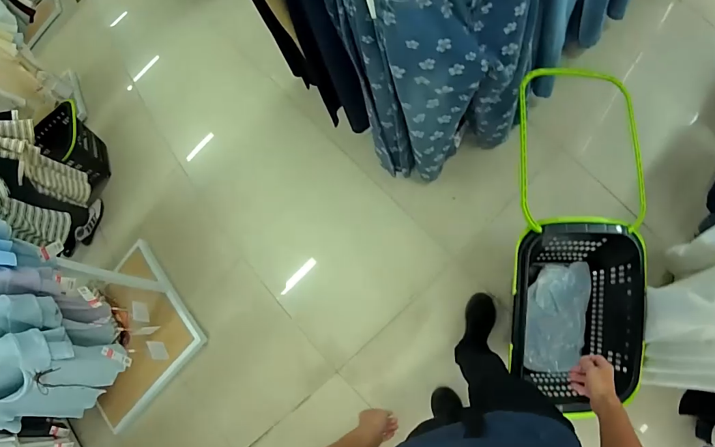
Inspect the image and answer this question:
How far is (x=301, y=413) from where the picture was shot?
1.512 m

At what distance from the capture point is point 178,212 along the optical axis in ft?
6.461

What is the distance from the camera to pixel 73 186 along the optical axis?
1.324 meters

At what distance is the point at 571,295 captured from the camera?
1.343 m

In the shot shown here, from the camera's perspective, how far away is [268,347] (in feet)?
5.267

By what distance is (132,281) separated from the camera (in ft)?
5.607

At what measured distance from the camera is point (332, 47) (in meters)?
0.980

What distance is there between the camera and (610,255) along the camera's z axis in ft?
3.788

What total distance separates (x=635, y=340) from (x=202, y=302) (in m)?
1.672

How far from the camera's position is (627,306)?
1019 mm

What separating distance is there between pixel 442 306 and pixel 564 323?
1.486ft

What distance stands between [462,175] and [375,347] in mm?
743

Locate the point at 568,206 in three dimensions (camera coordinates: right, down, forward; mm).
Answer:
(784, -52, 1427)

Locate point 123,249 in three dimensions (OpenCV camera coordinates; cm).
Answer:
(-121.2, 15.7, 192.7)

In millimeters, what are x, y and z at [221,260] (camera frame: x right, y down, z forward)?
(-621, 177, 1840)
